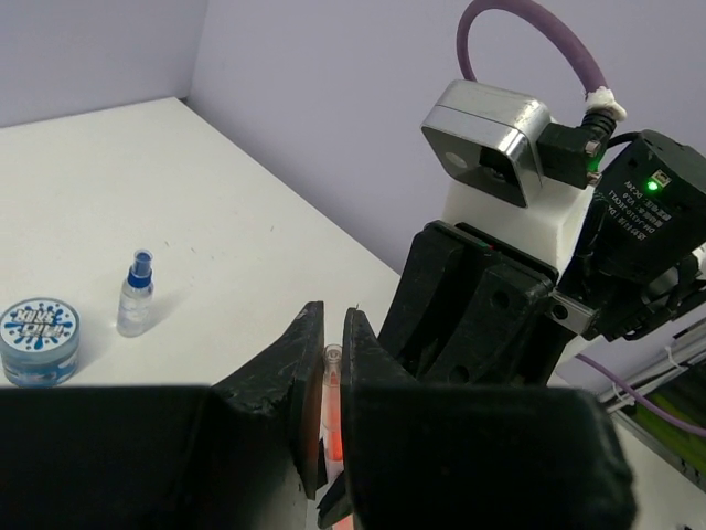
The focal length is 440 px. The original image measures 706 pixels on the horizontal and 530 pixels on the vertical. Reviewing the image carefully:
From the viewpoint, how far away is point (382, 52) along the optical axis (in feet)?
2.288

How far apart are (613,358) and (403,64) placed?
0.607 metres

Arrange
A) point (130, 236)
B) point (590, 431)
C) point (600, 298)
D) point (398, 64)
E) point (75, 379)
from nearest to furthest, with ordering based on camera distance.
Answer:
point (590, 431) < point (600, 298) < point (75, 379) < point (130, 236) < point (398, 64)

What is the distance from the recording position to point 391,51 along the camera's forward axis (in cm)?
69.0

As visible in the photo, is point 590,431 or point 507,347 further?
point 507,347

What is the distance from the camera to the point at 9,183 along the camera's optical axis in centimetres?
56.7

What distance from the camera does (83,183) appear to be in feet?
2.042

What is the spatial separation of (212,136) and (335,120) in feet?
0.818

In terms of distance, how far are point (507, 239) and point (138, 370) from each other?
0.446 meters

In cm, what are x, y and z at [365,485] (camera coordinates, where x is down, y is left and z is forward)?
(1.5, -0.1, 3.0)

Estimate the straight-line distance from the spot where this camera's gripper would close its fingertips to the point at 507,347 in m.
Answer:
0.066

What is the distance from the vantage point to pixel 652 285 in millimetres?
258

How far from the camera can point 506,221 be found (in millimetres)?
180

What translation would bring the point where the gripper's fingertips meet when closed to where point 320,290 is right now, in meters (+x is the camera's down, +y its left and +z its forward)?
(0.018, 0.046, 0.542)

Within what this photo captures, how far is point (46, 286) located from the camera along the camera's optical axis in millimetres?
498

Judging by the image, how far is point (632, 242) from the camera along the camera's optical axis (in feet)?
0.662

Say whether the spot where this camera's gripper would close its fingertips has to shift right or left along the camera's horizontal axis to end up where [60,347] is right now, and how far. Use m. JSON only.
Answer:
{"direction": "left", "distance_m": 0.266}

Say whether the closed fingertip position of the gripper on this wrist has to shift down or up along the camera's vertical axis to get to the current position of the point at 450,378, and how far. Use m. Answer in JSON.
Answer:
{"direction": "down", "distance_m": 0.026}

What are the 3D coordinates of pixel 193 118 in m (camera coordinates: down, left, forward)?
(-0.297, 0.316, 0.852)

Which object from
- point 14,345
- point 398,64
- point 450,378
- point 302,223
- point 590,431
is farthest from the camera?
point 302,223

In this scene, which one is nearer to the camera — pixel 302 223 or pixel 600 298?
pixel 600 298

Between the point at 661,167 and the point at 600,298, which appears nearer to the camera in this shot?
the point at 661,167

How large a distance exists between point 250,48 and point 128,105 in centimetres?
24.9

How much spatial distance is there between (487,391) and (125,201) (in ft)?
2.307

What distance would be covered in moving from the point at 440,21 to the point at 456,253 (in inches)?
23.34

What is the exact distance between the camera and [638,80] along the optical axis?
55.3cm

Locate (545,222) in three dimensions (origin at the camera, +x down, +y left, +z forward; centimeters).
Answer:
(-1.8, -7.5, 16.8)
